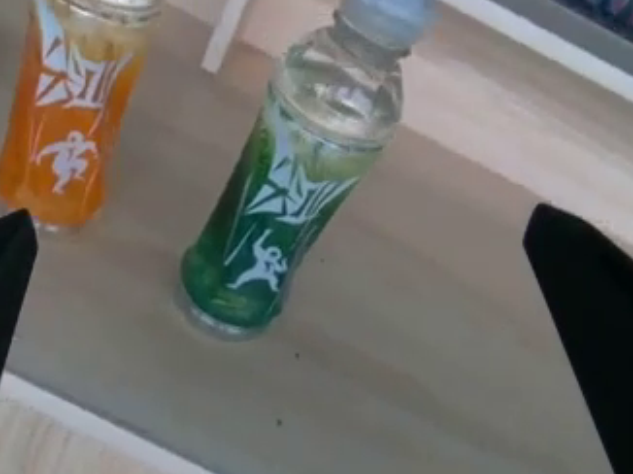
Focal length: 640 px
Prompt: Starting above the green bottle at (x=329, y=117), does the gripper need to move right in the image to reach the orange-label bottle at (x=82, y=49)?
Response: no

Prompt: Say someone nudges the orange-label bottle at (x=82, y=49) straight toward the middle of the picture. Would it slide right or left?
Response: right

